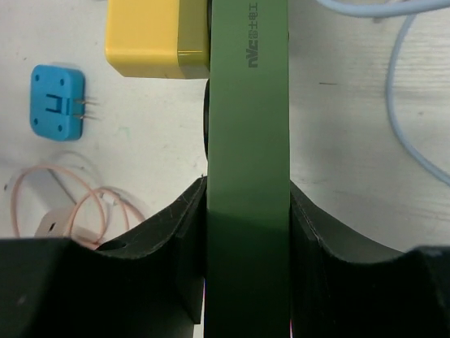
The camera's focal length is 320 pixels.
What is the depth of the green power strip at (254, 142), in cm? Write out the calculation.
Physical size ≈ 2.7 cm
Edge pixels: (208, 142), (288, 143)
Size in the image = √((288 − 208)² + (143 − 142)²) = 80 px
Depth = focal length × physical size / size in the image = 320 × 2.7 / 80 = 10.8 cm
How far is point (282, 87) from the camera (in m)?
0.11
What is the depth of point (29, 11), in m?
0.31
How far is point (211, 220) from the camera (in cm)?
10.8
